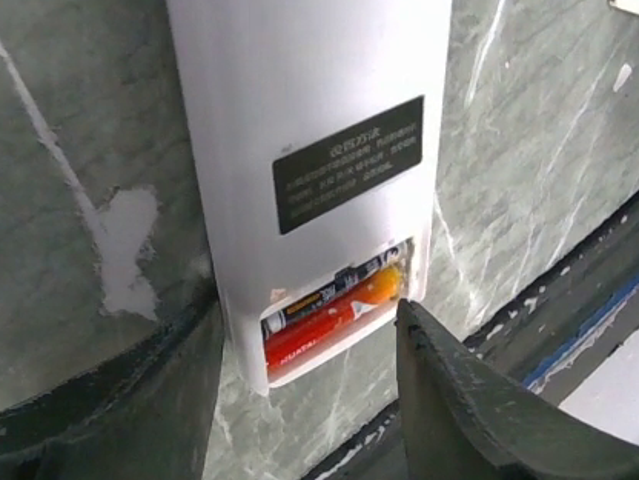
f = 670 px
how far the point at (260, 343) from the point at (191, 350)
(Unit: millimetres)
~29 millimetres
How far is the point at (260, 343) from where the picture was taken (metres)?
~0.145 metres
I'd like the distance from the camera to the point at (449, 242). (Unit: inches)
~8.0 inches
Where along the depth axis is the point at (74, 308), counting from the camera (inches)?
~5.1 inches
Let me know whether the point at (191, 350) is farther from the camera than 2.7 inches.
Yes
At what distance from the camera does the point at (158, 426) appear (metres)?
~0.098 metres
